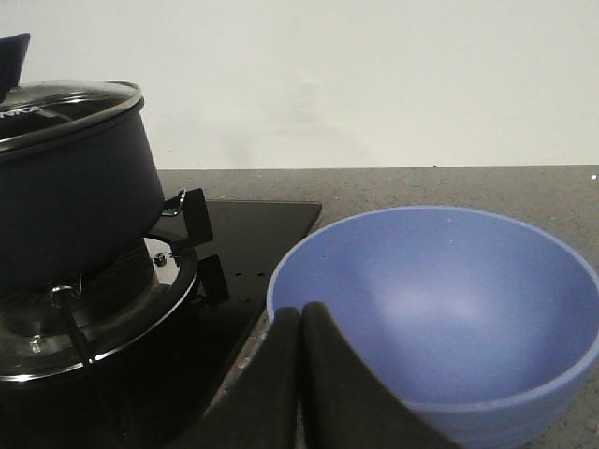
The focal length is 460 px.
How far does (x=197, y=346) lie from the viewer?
0.297m

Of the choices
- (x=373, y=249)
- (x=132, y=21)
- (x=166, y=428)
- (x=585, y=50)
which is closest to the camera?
(x=166, y=428)

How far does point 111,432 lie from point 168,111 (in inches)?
16.71

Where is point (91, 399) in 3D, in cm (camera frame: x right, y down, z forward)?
(-12.3, 10.7, 26.8)

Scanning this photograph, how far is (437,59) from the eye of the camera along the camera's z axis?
47.1 centimetres

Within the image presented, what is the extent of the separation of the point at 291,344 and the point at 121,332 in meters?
0.253

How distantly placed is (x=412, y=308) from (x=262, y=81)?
0.346m

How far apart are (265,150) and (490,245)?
365 millimetres

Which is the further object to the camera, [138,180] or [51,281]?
[138,180]

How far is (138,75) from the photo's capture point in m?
0.572

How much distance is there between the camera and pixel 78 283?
0.925ft

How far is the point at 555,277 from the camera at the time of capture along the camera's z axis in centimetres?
22.2

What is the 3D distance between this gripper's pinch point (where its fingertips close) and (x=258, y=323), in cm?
20.2

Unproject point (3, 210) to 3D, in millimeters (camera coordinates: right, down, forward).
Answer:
(-158, -2, 243)

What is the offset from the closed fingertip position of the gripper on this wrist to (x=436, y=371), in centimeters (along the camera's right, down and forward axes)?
(7.0, 5.2, 12.8)

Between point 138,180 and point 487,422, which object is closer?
point 487,422

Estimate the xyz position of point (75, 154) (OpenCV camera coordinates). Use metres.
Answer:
(-0.127, -0.033, 0.257)

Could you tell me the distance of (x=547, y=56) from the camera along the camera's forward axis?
0.444 m

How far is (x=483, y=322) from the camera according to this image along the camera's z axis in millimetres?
255

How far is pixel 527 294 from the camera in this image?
0.236 m

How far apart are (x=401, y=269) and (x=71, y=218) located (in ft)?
0.652

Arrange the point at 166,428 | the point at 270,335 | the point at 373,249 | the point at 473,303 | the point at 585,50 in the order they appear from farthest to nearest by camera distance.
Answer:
the point at 585,50 → the point at 373,249 → the point at 473,303 → the point at 166,428 → the point at 270,335

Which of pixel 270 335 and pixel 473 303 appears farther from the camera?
pixel 473 303

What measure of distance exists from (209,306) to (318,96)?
0.289m

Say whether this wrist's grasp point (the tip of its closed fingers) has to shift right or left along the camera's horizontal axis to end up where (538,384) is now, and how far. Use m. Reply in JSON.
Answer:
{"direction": "right", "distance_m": 0.104}

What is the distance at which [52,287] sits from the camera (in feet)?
0.888

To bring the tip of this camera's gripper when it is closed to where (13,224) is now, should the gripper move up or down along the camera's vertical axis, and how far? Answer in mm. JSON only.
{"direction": "up", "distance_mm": 26}
